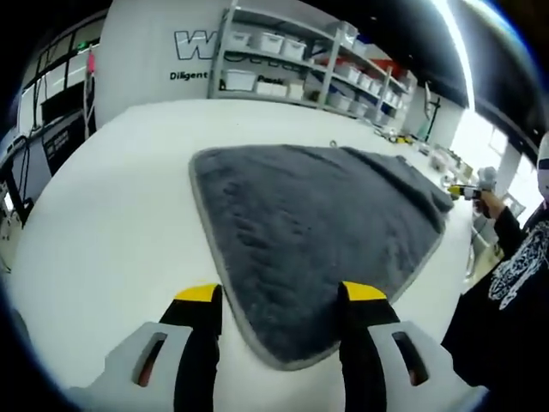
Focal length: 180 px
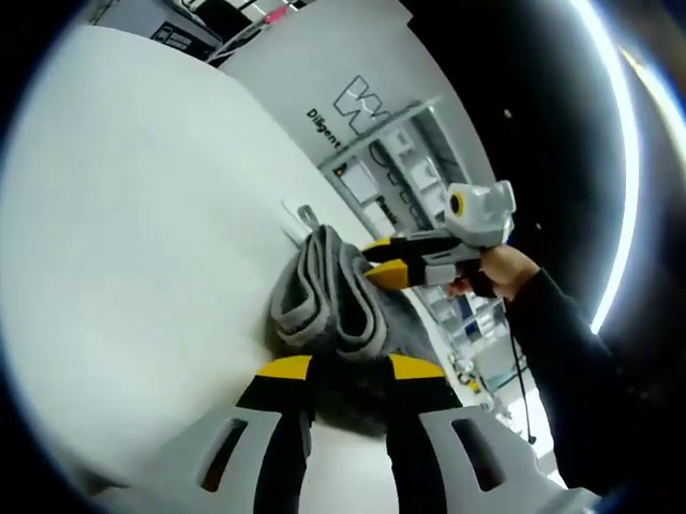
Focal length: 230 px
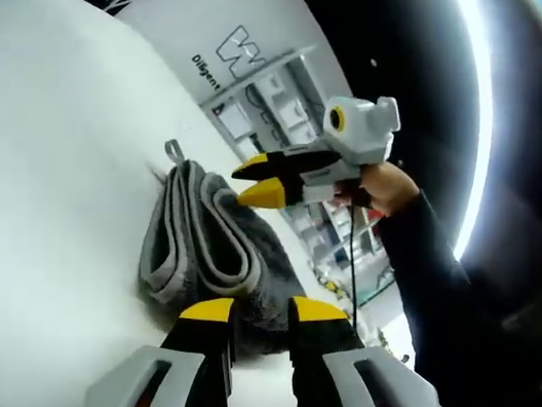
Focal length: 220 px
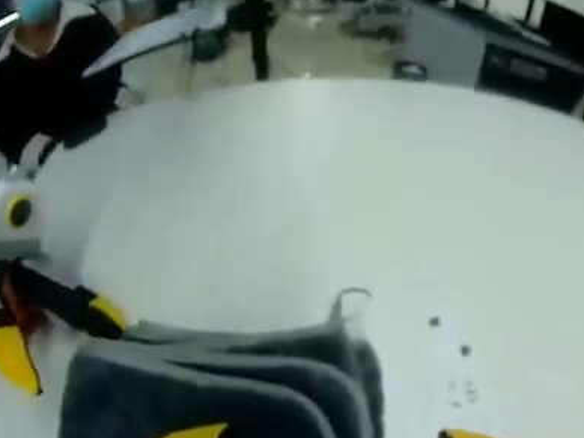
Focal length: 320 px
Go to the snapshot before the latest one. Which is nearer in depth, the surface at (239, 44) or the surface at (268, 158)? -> surface at (268, 158)
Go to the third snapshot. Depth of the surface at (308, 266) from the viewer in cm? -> 115.0
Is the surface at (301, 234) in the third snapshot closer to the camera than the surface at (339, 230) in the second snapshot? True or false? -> False.
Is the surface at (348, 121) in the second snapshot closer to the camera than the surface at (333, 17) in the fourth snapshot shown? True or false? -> True.
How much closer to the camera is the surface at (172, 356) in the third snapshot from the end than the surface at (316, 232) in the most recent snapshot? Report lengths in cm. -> 21.6
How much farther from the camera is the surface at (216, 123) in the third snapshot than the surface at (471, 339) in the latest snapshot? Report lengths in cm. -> 197.8
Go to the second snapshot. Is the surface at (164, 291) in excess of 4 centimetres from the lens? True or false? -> True.
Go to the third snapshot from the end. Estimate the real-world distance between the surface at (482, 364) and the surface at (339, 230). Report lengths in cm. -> 508.2
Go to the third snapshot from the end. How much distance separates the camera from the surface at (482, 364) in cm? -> 388.0
